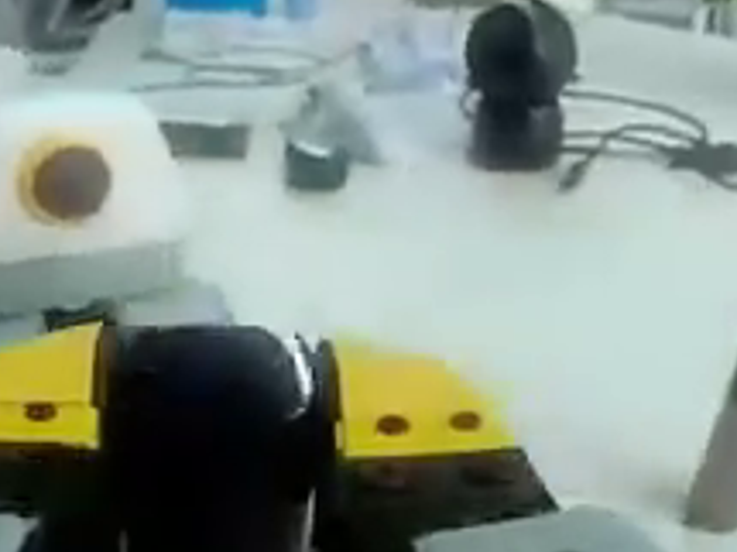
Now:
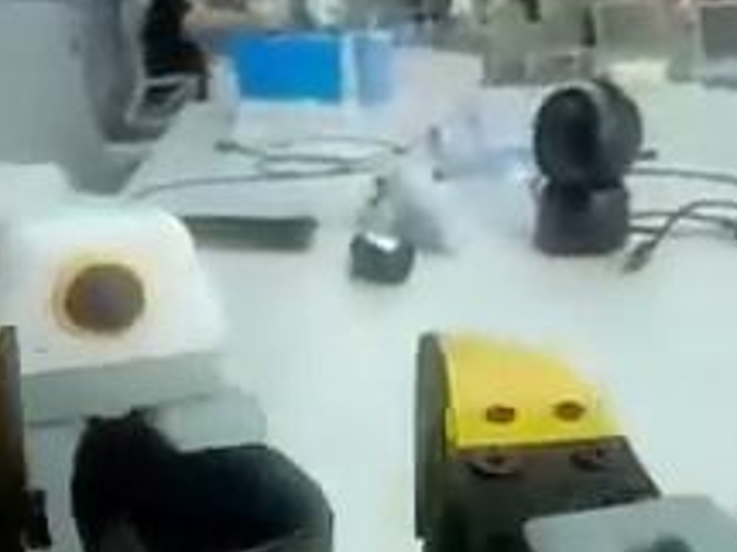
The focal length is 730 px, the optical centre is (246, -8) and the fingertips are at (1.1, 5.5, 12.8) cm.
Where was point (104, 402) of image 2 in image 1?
[65, 294]
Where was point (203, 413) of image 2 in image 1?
[167, 305]
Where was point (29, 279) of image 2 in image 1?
out of view
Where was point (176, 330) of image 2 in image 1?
[141, 218]
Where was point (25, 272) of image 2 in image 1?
out of view
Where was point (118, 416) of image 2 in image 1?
[78, 309]
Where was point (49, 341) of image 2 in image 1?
[15, 230]
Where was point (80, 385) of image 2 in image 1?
[41, 276]
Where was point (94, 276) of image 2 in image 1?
[61, 158]
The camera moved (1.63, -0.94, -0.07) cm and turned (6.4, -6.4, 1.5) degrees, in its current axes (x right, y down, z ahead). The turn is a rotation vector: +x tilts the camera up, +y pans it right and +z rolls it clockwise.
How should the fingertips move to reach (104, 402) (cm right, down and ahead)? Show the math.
Match in image 1: (65, 294)
Lens distortion: too large to triangulate
Depth ≈ 18.3 cm
Right of the camera ≈ -4.1 cm
Down from the camera ≈ 11.8 cm
Offset = (right, down, depth) - fingertips = (-4.1, 11.8, 18.3) - (1.1, 5.5, 12.8) = (-5.2, 6.3, 5.5) cm
Is that point where the fingertips would close? no
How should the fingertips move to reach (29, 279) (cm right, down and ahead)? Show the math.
Match in image 1: out of view, so can't triangulate
Depth ≈ 18.7 cm
Right of the camera ≈ -6.1 cm
Down from the camera ≈ 8.1 cm
Offset = (right, down, depth) - fingertips = (-6.1, 8.1, 18.7) - (1.1, 5.5, 12.8) = (-7.2, 2.6, 5.9) cm
Is that point where the fingertips would close? no
